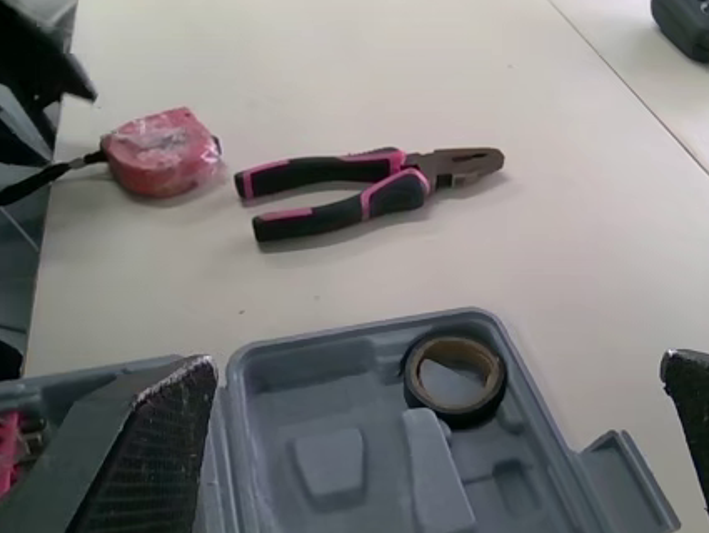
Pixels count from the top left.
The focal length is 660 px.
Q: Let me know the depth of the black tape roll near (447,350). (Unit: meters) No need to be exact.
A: Around 0.28 m.
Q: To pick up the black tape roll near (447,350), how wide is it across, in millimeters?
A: It's about 44 mm across.
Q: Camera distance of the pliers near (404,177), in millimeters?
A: It's about 357 mm away.
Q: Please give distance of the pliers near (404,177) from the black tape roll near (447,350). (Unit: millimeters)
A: 117 mm
